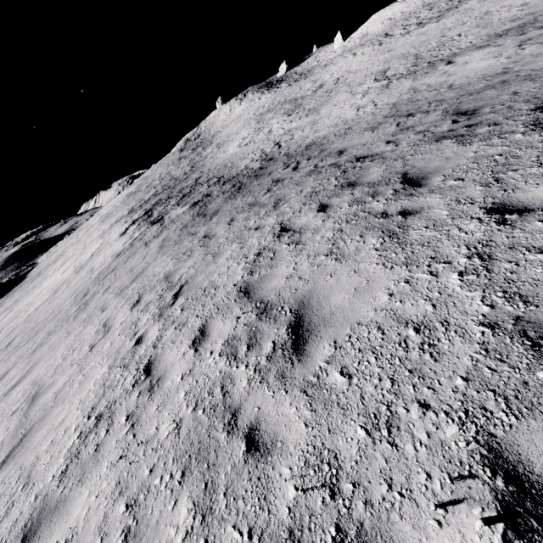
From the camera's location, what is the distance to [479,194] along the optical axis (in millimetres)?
4070

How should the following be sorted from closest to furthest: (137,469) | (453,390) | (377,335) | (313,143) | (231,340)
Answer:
(453,390) < (377,335) < (137,469) < (231,340) < (313,143)

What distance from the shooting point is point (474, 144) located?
219 inches

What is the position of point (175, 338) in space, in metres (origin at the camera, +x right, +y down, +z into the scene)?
(-1.80, 1.24, 5.07)

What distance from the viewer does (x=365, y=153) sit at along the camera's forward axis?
8883mm

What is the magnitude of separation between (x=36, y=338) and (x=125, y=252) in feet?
18.9

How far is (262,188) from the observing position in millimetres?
11594

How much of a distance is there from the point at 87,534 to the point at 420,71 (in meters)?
23.8

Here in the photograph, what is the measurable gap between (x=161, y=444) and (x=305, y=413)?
1.87 m

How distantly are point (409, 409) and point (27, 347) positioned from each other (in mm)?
13385

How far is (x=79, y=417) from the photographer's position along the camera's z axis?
4.68 meters

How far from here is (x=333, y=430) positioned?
239cm

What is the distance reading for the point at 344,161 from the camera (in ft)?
30.1

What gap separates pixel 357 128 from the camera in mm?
13164

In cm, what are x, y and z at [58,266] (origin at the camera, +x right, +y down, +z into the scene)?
(-2337, -51, 2973)

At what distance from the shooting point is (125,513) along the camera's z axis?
2762 millimetres

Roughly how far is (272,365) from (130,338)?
430cm

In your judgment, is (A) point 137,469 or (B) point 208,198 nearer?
(A) point 137,469

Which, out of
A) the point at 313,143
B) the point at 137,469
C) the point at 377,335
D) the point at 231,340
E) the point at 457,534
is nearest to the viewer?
the point at 457,534

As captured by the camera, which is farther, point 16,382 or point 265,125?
point 265,125

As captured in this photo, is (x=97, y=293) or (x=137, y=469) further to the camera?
(x=97, y=293)

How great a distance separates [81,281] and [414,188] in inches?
662

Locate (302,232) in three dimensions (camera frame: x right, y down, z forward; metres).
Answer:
(0.69, -0.88, 6.03)
